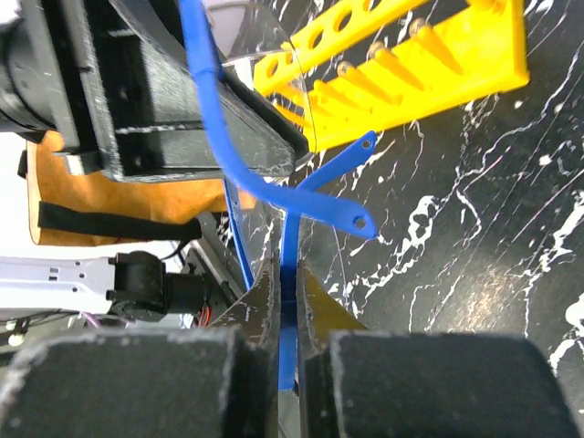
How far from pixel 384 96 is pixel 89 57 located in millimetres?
240

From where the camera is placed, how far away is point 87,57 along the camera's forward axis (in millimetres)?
146

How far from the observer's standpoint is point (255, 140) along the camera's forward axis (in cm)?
15.4

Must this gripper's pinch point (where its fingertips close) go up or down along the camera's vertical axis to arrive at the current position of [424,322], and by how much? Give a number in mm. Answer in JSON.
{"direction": "down", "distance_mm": 60}

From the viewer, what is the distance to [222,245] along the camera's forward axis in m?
0.571

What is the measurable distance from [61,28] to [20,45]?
0.033m

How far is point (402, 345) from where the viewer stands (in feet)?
0.110

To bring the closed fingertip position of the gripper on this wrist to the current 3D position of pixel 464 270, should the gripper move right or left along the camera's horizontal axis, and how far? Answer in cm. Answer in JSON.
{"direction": "right", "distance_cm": 12.9}

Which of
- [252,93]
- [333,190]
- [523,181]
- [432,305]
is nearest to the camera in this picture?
[252,93]

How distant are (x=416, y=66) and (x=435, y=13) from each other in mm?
61

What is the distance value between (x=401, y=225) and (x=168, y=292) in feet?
1.143

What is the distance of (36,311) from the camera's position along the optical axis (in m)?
1.092

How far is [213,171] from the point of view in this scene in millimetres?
161

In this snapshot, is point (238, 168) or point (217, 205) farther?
point (217, 205)

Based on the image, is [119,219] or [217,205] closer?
[119,219]

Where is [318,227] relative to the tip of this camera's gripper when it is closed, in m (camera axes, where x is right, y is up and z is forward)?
(0.027, 0.014, 0.252)

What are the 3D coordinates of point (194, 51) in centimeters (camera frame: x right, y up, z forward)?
(-3.5, 5.9, 12.2)

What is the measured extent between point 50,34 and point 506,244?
284mm

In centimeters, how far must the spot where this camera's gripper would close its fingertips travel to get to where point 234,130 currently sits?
6.4

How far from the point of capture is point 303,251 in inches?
16.24

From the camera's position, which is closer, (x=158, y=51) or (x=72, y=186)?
(x=158, y=51)

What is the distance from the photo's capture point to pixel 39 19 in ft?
0.464

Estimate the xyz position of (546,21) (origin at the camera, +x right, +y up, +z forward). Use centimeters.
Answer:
(18.0, 14.4, 25.4)

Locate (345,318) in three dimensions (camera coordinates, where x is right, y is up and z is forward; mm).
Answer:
(12, -23, 85)

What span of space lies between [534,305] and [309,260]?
0.221 m

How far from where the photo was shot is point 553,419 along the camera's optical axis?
30mm

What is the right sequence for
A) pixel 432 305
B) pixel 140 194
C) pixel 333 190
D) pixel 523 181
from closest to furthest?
pixel 523 181 < pixel 432 305 < pixel 333 190 < pixel 140 194
